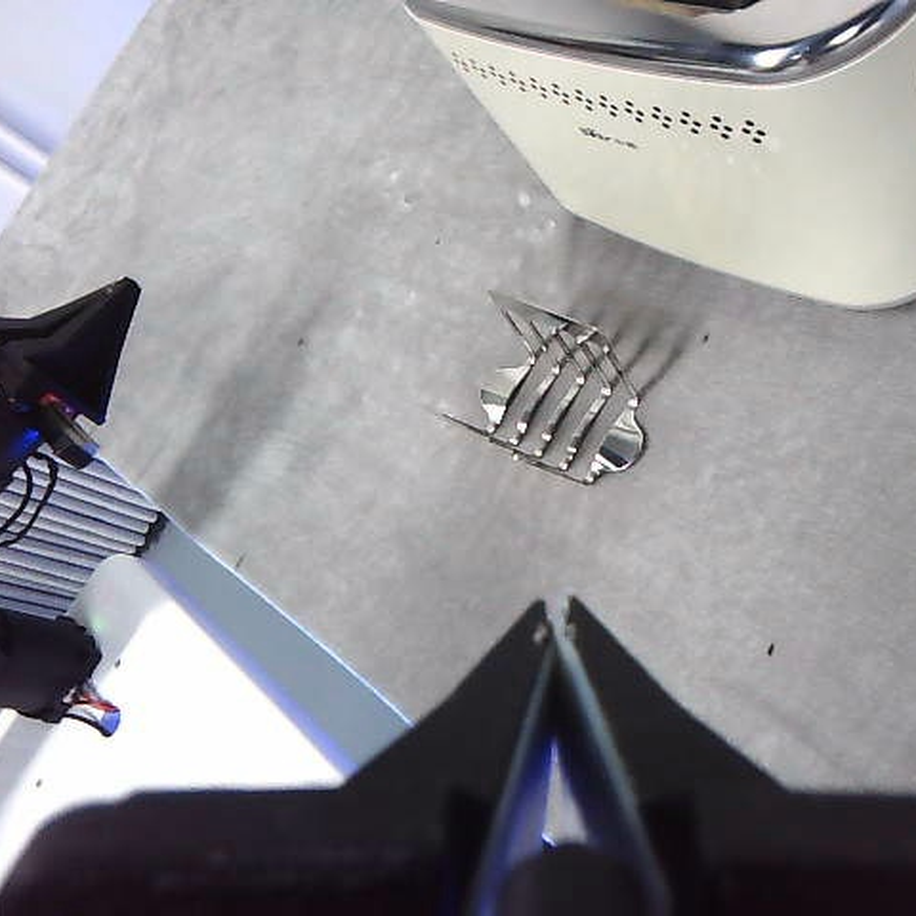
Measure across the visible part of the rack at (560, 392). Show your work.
Physical size ≈ 8.4 cm
Edges: (529, 463), (590, 325)
Apparent size = sqrt((590 - 529)^2 + (463 - 325)^2) = 151 px
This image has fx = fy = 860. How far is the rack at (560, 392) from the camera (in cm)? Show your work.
Depth = focal length * physical size / apparent size = 860 * 8.4 / 151 = 47.8 cm
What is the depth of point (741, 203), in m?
0.36
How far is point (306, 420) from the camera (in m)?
0.57
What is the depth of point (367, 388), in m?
0.56
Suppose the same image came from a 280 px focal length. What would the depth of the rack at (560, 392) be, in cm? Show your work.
Depth = focal length * physical size / apparent size = 280 * 8.4 / 151 = 15.6 cm
